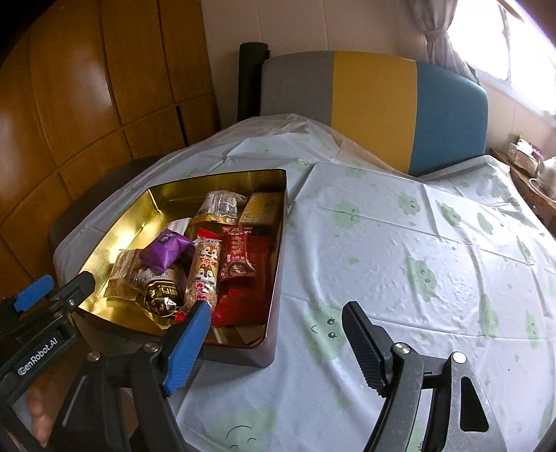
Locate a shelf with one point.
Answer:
(524, 181)

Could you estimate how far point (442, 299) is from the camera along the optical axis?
0.194 metres

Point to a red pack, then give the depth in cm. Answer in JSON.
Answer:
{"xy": [237, 258], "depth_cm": 21.3}

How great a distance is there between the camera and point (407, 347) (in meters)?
0.062

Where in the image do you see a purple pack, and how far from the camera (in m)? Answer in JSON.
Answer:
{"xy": [166, 250], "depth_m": 0.224}

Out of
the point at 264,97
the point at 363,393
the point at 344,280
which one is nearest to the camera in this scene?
the point at 363,393

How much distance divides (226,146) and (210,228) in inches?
14.02

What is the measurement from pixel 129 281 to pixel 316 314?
226mm

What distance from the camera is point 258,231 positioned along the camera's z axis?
0.270 m

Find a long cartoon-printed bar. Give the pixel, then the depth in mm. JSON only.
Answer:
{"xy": [205, 273], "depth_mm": 196}

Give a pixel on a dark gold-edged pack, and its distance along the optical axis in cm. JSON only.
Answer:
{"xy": [163, 295], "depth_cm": 18.4}

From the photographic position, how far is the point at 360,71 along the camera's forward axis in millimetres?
705

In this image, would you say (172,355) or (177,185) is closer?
(172,355)

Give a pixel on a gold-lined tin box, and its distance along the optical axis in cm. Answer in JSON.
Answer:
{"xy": [136, 206], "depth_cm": 33.2}

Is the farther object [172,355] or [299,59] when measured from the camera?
[299,59]

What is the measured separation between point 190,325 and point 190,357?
14mm

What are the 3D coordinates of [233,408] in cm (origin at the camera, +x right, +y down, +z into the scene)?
(-3.7, 14.9, 12.9)

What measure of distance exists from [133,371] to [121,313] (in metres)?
0.223

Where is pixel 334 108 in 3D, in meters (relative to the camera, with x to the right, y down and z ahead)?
(0.247, -0.517, 0.832)

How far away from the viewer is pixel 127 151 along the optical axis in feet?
2.710

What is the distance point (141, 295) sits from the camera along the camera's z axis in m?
0.211

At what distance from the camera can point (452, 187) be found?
1.977 feet

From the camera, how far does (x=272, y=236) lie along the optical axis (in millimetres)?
267
